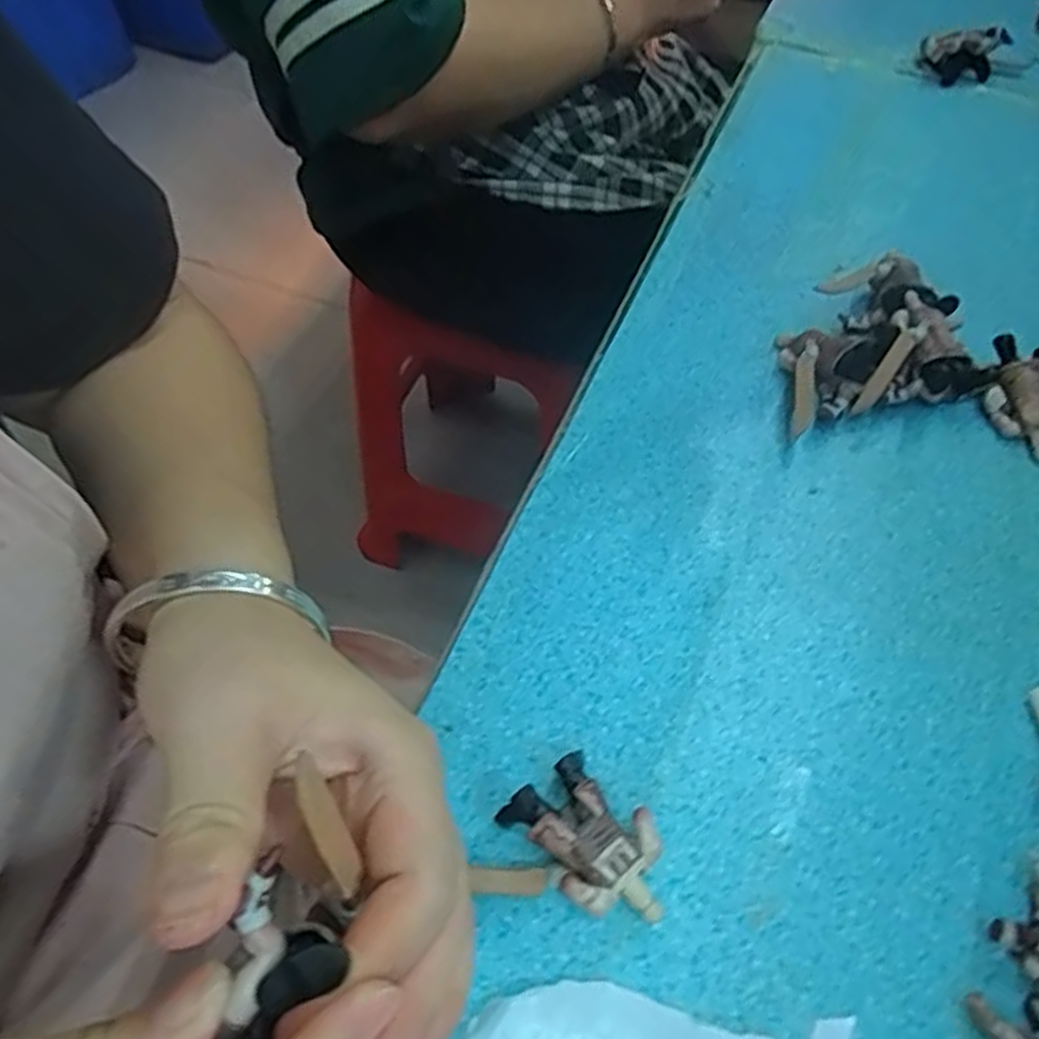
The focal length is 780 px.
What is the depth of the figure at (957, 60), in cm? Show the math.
Edge pixels: (917, 53), (1011, 44)
Physical size ≈ 7.0 cm
Apparent size = sqrt((1011 - 917)^2 + (53 - 44)^2) = 94 px
Distance = focal length * physical size / apparent size = 780 * 7.0 / 94 = 58.1 cm
